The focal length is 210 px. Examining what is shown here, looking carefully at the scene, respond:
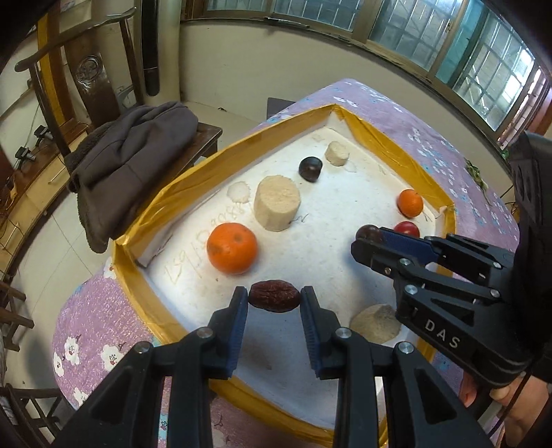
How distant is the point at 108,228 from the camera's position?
0.393m

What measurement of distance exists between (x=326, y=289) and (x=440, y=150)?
54.1 cm

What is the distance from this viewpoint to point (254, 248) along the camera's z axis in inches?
5.45

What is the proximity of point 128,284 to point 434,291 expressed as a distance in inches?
6.48

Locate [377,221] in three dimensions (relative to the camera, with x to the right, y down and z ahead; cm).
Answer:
(11.4, -1.8, 20.9)

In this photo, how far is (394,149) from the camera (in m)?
0.237

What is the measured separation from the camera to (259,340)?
0.132 m

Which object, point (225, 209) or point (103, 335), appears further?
point (225, 209)

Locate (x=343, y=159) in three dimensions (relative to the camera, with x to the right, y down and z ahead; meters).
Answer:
(0.082, -0.091, 0.225)

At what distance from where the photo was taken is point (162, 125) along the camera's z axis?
1.697 ft

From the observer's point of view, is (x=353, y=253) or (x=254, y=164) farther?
(x=254, y=164)

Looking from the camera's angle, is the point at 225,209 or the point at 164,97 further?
the point at 164,97

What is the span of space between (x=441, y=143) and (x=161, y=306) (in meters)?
0.725

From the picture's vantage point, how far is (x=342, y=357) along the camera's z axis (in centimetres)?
6.8

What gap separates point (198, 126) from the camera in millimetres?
647

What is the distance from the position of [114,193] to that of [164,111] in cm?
37.3
